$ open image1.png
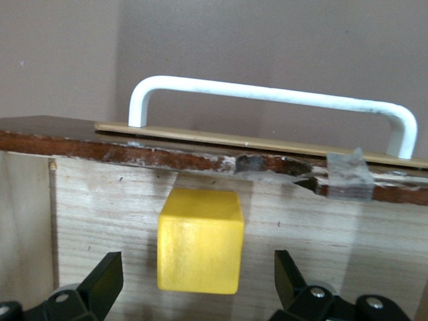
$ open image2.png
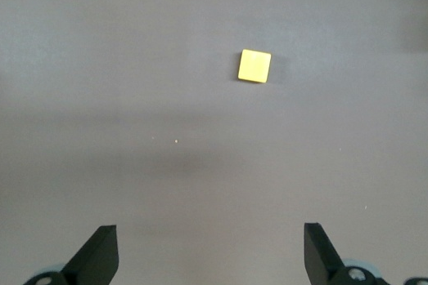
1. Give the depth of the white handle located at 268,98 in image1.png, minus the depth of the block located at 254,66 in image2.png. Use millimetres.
-396 mm
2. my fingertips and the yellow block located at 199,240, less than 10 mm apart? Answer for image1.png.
no
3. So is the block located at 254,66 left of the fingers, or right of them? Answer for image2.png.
right
